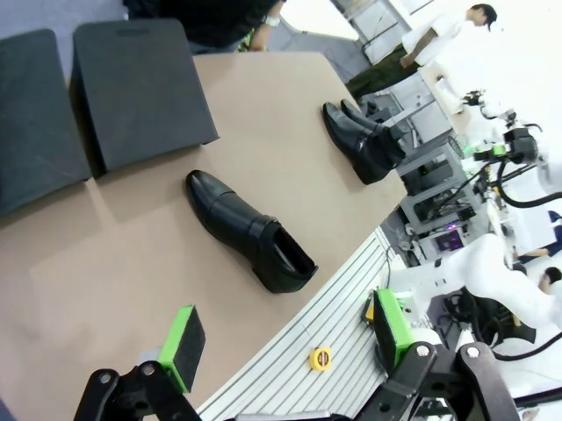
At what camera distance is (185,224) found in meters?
0.517

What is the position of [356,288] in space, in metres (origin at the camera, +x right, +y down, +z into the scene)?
(0.225, 0.222, 0.935)

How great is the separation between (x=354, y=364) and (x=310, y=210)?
469 millimetres

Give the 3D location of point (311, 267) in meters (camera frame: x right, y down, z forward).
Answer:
(0.050, 0.088, 0.536)

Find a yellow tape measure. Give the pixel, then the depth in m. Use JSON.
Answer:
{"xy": [320, 358], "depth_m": 0.737}

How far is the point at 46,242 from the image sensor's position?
1.185 feet

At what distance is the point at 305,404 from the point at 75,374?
0.548 meters

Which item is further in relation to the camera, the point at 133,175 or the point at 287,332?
the point at 287,332

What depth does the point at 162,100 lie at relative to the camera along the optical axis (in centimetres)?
46.7

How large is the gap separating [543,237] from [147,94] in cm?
291.3

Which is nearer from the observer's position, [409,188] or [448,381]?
[448,381]

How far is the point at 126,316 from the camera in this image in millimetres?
403

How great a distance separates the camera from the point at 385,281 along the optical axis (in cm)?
103.5

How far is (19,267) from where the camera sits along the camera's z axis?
32.4cm

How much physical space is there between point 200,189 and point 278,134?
0.980 feet

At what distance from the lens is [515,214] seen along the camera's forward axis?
7.204 feet

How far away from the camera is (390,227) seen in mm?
2647

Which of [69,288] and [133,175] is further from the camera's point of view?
[133,175]

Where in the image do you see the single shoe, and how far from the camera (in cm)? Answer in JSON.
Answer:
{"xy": [250, 230], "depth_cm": 49.8}
